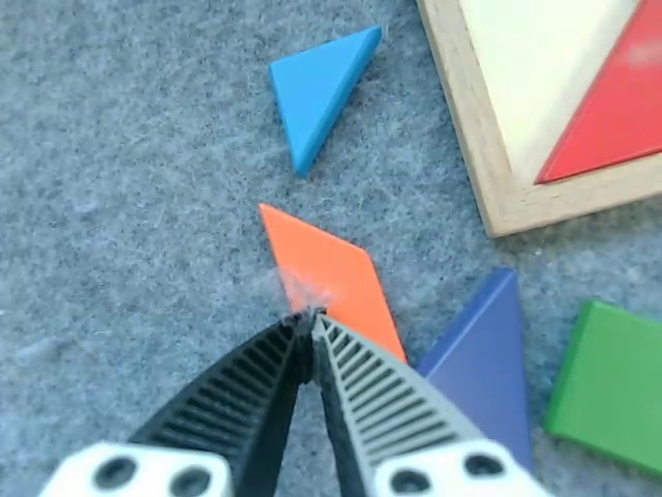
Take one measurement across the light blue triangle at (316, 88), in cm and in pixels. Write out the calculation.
Real size ~ 2.5 cm
Opposite edges: (270, 63), (345, 104)
Size in the image = sqrt((345 - 270)**2 + (104 - 63)**2) = 85 px
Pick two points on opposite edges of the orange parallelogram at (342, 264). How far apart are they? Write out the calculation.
Real size ~ 1.8 cm
Opposite edges: (322, 302), (354, 244)
Size in the image = sqrt((354 - 322)**2 + (302 - 244)**2) = 66 px
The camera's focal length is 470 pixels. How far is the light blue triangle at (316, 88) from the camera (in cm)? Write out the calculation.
Depth = focal length * real size / size in the image = 470 * 2.5 / 85 = 13.8 cm
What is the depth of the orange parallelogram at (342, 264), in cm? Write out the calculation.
Depth = focal length * real size / size in the image = 470 * 1.8 / 66 = 12.8 cm
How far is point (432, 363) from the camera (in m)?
0.12
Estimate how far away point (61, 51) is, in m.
0.16
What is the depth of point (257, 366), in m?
0.10
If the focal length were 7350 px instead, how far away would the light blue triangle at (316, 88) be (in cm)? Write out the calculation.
Depth = focal length * real size / size in the image = 7350 * 2.5 / 85 = 216.2 cm
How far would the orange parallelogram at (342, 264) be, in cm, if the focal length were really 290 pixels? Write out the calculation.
Depth = focal length * real size / size in the image = 290 * 1.8 / 66 = 7.9 cm
